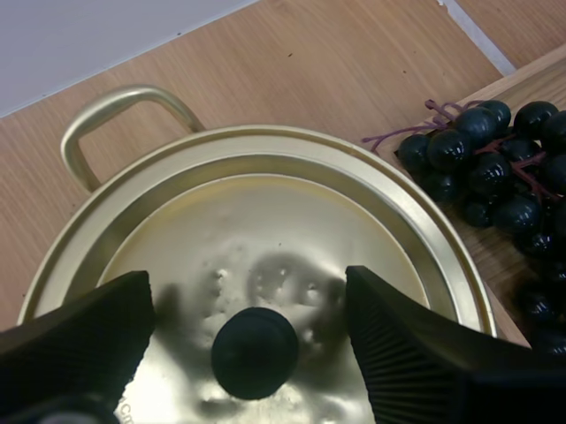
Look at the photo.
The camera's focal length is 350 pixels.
Find the lid and give the pixel. Write "missing" for anything that's not in the picture. <266, 222>
Locate the black knob with one point. Write "missing" for anything that's not in the picture. <255, 352>
Of the two, the spot at <396, 294> and the spot at <96, 254>, which one is farther back? the spot at <96, 254>
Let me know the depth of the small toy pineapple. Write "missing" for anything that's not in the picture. missing
